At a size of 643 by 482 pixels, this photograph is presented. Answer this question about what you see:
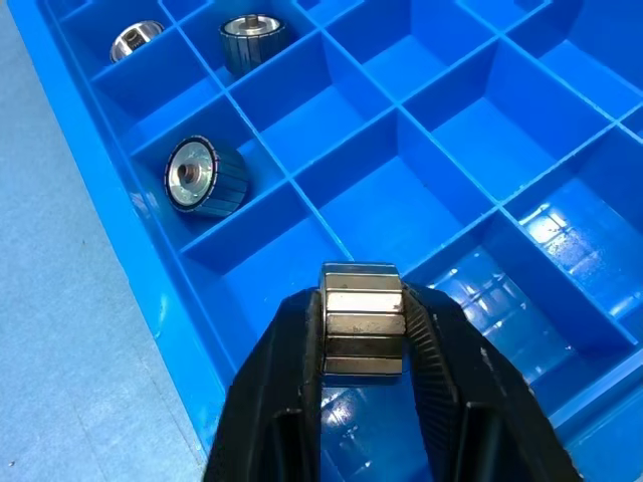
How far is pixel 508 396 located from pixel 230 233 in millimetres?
112

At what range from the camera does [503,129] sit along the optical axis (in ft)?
0.564

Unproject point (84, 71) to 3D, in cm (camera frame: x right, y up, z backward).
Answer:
(-10.9, 8.0, -18.0)

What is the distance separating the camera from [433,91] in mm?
156

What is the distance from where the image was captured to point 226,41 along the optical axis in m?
0.186

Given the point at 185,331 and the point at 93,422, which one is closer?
the point at 185,331

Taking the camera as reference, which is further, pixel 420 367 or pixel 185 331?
pixel 185 331

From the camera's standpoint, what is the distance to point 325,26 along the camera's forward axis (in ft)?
0.559

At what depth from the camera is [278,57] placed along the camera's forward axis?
0.170 meters

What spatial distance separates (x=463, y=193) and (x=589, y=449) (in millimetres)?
86

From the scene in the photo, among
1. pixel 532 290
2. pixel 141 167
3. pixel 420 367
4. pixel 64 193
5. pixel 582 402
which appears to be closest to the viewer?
pixel 420 367

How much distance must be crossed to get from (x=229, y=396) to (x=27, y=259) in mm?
193

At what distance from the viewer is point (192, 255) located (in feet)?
0.479

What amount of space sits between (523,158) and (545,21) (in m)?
0.055

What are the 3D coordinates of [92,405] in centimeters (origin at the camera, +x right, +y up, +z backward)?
(-9.8, -6.9, -16.9)

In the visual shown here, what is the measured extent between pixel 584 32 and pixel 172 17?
0.193 m

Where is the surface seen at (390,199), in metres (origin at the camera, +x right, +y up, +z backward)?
(0.030, 0.020, -0.170)

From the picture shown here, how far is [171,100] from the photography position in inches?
8.32

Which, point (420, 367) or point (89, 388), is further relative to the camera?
point (89, 388)

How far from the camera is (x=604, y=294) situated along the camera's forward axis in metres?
0.141

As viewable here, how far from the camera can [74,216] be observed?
0.207 metres

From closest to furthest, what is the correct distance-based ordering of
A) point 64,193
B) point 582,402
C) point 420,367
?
point 420,367 < point 582,402 < point 64,193

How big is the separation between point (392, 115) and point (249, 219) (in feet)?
0.223
